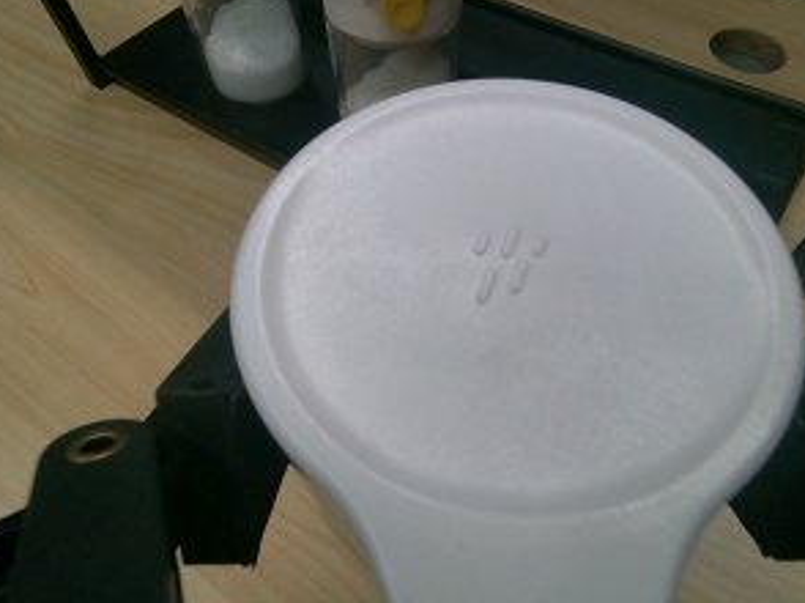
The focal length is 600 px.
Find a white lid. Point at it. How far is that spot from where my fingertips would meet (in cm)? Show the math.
Where the fingertips would meet: at (475, 308), depth ≈ 11.2 cm
White lid: at (521, 316), depth ≈ 6.7 cm
Ahead = object depth - fingertip depth = 6.7 - 11.2 = -4.5 cm
Right of the fingertips ≈ 0.2 cm
Down from the fingertips ≈ -0.2 cm
Distance = √(ahead² + right² + down²) = √((-4.5)² + 0.2² + (-0.2)²) = 4.5 cm
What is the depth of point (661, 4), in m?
0.431
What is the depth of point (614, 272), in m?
0.069
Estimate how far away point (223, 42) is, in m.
0.312
